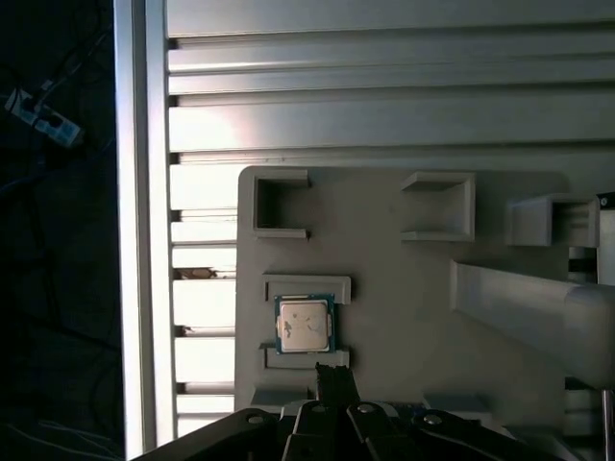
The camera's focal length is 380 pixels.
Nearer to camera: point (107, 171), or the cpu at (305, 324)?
cpu at (305, 324)
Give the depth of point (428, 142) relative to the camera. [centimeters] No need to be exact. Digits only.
26
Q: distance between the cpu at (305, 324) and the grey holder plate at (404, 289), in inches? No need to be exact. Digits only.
3
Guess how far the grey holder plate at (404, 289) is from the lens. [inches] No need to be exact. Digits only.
10
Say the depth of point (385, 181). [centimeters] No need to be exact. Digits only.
25
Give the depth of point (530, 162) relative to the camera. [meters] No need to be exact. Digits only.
0.25
